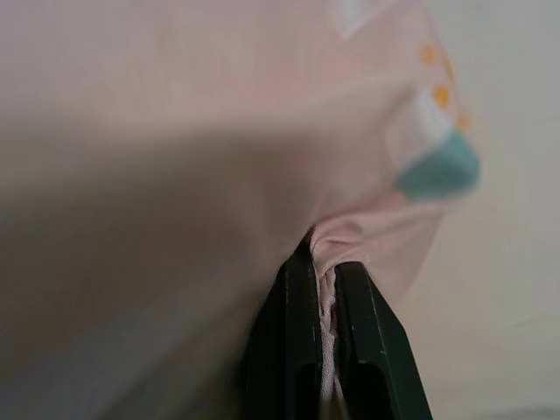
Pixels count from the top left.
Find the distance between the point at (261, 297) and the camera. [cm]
8.0
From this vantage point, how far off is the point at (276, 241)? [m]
0.083
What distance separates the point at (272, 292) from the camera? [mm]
80
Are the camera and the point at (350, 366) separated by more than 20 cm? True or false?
false
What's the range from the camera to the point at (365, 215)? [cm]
9.5
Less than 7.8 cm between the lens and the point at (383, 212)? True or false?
false
